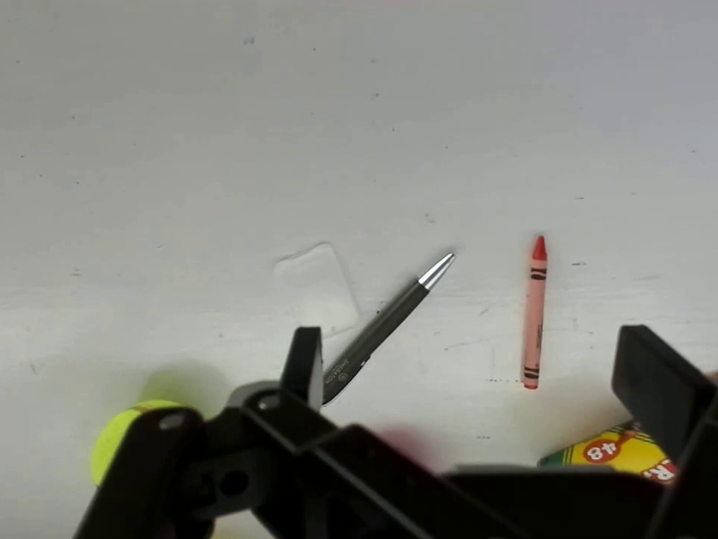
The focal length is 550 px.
1. What's the depth of point column 7, row 286 in this frame, in inches?
About 12.7 in.
2. What's the depth of point column 514, row 275 in this frame, in inches?
About 12.5 in.
3. What's the depth of point column 168, row 429 in this frame, in inches?
About 4.1 in.
4. What's the depth of point column 133, row 111 in this frame, in inches?
About 11.9 in.
5. What's the depth of point column 388, row 333 in this frame, in inches?
About 12.5 in.
6. What's the depth of point column 662, row 45 in this frame, in inches?
About 11.5 in.
